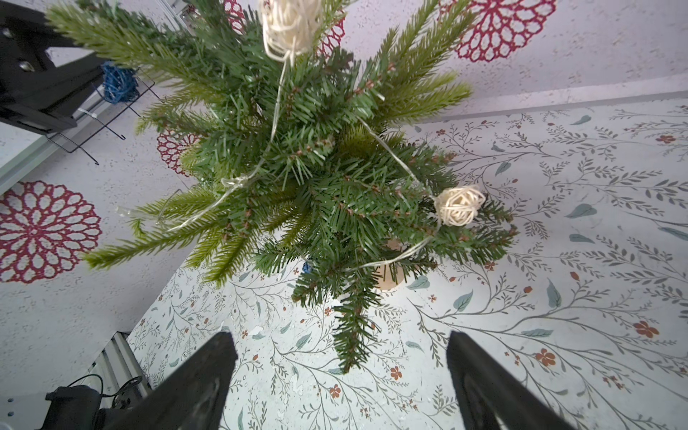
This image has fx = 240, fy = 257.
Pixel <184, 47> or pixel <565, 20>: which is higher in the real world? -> pixel <184, 47>
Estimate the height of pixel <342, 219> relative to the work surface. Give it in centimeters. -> 22.0
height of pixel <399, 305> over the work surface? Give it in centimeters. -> 0.0
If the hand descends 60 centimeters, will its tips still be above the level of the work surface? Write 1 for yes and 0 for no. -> 0.
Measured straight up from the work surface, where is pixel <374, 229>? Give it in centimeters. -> 20.9
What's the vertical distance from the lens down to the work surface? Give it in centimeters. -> 35.6
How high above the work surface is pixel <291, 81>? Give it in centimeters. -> 31.1
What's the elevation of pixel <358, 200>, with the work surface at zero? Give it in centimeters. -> 23.0
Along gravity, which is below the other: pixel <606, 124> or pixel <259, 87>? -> pixel <606, 124>
